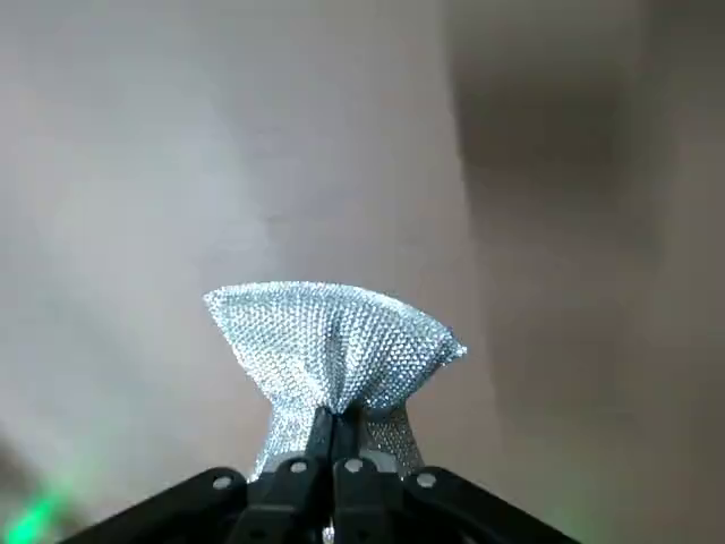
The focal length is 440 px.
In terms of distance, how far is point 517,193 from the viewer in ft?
0.749

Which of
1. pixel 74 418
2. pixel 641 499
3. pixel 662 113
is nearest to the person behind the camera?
pixel 662 113

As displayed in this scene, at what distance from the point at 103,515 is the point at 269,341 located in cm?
70.2

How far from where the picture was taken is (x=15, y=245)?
0.336m

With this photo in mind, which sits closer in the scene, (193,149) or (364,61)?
(364,61)

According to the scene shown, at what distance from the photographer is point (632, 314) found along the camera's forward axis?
0.839 feet

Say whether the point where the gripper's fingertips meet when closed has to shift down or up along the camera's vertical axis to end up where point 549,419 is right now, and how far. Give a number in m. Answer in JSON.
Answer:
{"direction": "down", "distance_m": 0.054}

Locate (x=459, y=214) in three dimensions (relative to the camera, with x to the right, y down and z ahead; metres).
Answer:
(0.053, -0.033, 0.242)

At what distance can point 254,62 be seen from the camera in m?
0.217

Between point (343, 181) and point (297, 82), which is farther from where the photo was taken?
point (343, 181)

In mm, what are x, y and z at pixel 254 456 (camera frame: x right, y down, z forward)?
(-114, 189, 452)

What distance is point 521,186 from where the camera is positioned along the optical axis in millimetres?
225

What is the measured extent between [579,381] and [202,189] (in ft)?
0.906

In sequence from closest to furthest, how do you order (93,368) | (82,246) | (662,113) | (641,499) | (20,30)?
(662,113) < (20,30) < (82,246) < (641,499) < (93,368)

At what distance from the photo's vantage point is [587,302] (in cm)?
25.6

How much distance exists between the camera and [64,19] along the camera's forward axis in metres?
0.224

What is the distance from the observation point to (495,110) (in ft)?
0.679

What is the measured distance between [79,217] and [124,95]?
0.355 ft

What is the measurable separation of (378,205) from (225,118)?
0.315ft

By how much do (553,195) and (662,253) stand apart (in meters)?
0.068

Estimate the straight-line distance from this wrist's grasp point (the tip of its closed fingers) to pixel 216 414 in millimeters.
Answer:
306

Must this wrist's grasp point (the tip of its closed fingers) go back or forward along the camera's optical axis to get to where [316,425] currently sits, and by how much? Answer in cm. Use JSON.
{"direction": "back", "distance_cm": 2.3}

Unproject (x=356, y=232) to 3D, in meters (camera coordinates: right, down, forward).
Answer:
(-0.005, -0.025, 0.264)

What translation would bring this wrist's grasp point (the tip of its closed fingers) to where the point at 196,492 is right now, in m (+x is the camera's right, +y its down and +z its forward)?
(-0.029, -0.005, -0.058)

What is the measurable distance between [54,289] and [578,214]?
0.393m

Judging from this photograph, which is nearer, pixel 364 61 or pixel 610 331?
pixel 364 61

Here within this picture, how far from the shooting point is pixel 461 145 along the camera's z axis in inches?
8.66
